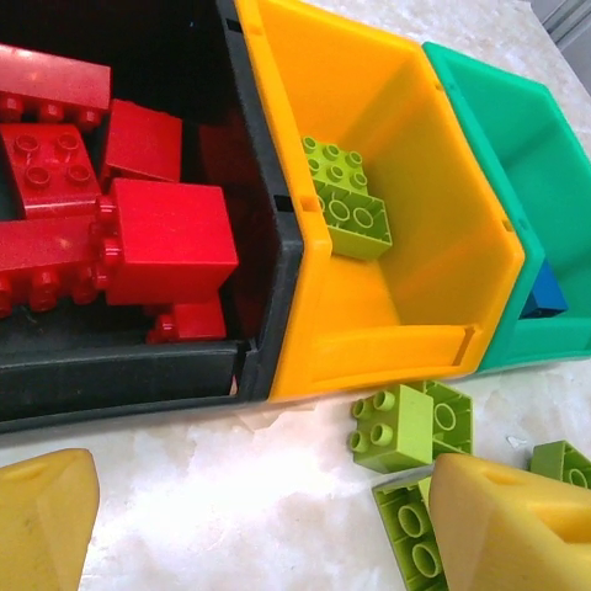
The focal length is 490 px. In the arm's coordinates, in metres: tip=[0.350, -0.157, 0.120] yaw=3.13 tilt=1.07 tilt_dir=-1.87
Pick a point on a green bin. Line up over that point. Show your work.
Green bin: at (564, 209)
Going straight down, the gripper lands at: (130, 527)
Offset right in the image ≈ 0.236 m
Offset up in the image ≈ 0.193 m
Image right, in the arm's axes = (cos(yaw), sin(yaw)) = (cos(3.13), sin(3.13)) = (-1.000, 0.012)
Image up, in the arm's axes = (-sin(yaw), cos(yaw)) = (-0.012, -1.000)
Move = offset right × image right + offset up × image up = 0.236 × (-1.000, 0.012) + 0.193 × (-0.012, -1.000) = (-0.238, -0.190) m
New position = tip + move = (0.350, -0.157) + (-0.238, -0.190) = (0.112, -0.347) m
Length of the move = √((-0.238)² + (-0.190)²) = 0.305 m
Lined up already (within 0.02 m)? 0.305 ≥ 0.02, so no
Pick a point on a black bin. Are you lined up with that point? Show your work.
Black bin: at (85, 383)
Going straight down, the gripper lands at: (130, 527)
Offset right in the image ≈ -0.029 m
Offset up in the image ≈ 0.036 m
Image right, in the arm's axes = (cos(yaw), sin(yaw)) = (cos(3.13), sin(3.13)) = (-1.000, 0.012)
Image up, in the arm's axes = (-sin(yaw), cos(yaw)) = (-0.012, -1.000)
Move = offset right × image right + offset up × image up = -0.029 × (-1.000, 0.012) + 0.036 × (-0.012, -1.000) = (0.029, -0.036) m
New position = tip + move = (0.350, -0.157) + (0.029, -0.036) = (0.379, -0.193) m
Length of the move = √(0.029² + (-0.036)²) = 0.046 m
Lined up (within 0.02 m)? 0.046 ≥ 0.02, so no
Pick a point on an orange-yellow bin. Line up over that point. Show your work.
Orange-yellow bin: at (392, 351)
Going straight down, the gripper lands at: (130, 527)
Offset right in the image ≈ 0.092 m
Offset up in the image ≈ 0.071 m
Image right, in the arm's axes = (cos(yaw), sin(yaw)) = (cos(3.13), sin(3.13)) = (-1.000, 0.012)
Image up, in the arm's axes = (-sin(yaw), cos(yaw)) = (-0.012, -1.000)
Move = offset right × image right + offset up × image up = 0.092 × (-1.000, 0.012) + 0.071 × (-0.012, -1.000) = (-0.093, -0.070) m
New position = tip + move = (0.350, -0.157) + (-0.093, -0.070) = (0.257, -0.227) m
Length of the move = √((-0.093)² + (-0.070)²) = 0.116 m
Lined up already (within 0.02 m)? 0.116 ≥ 0.02, so no
